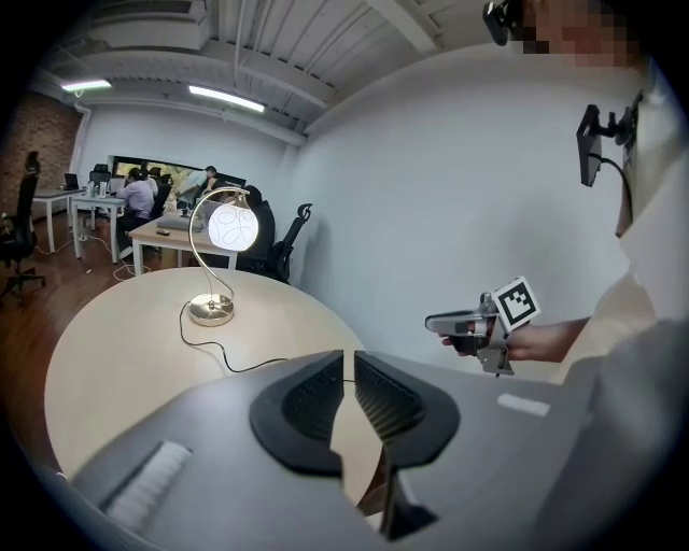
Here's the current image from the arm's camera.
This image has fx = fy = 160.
Point x=361, y=169: more than 60 cm from the lens or not? True or false? True.
From where this photo was taken, how far away is point x=225, y=228 (cm)? ~32.9 cm.
By how much does the camera's distance to point x=401, y=299 exceed its distance to point x=440, y=243 (cm)? ~13.8 cm.
quick q: point x=342, y=337 under 80 cm from the cam? True or false? True.
Is point x=418, y=219 in excess of 50 cm from the lens? True or false? True.
Camera-to-point x=489, y=221 range (cm)? ~53.7 cm.
